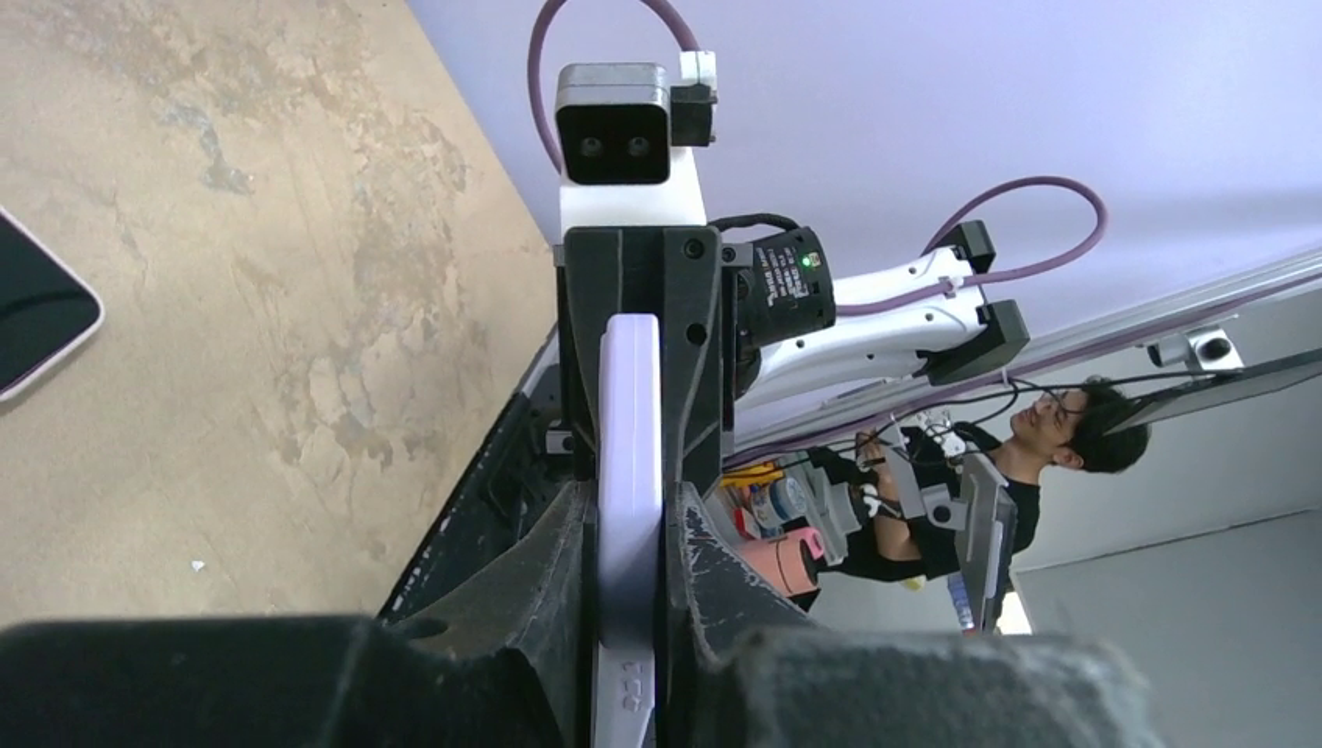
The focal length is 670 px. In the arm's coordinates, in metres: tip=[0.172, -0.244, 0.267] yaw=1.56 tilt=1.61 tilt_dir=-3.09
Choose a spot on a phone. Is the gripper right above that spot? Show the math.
Phone: at (52, 312)
Where the gripper would land: left of the image
Offset right in the image ≈ -0.077 m (measured parallel to the ground, though from here the point appears right of the landing spot)
Offset up in the image ≈ 0.132 m
Image right, in the arm's axes = (cos(yaw), sin(yaw)) = (cos(1.56), sin(1.56)) = (0.011, 1.000)
Image up, in the arm's axes = (-sin(yaw), cos(yaw)) = (-1.000, 0.011)
Move = offset right · image right + offset up · image up = -0.077 · (0.011, 1.000) + 0.132 · (-1.000, 0.011) = (-0.133, -0.076) m
New position = tip + move = (0.172, -0.244) + (-0.133, -0.076) = (0.039, -0.320) m
Length of the move = √((-0.133)² + (-0.076)²) = 0.153 m
Lined up (within 0.02 m)? 0.153 ≥ 0.02, so no
